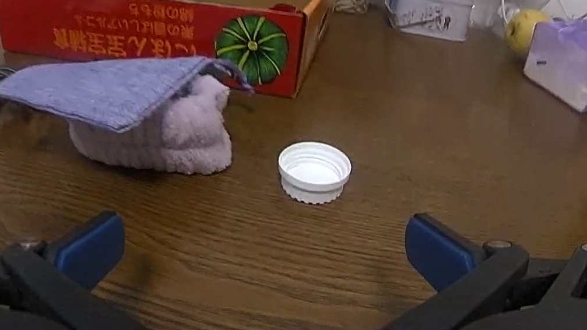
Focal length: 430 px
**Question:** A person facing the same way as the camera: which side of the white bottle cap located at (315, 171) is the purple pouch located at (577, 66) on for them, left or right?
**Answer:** Right

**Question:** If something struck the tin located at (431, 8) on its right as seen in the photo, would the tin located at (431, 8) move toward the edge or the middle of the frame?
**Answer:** The middle

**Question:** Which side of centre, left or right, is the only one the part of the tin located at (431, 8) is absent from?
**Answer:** Left

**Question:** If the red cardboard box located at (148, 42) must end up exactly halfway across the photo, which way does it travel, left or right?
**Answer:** Right

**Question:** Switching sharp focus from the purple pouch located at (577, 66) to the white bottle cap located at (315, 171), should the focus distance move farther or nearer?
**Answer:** Nearer

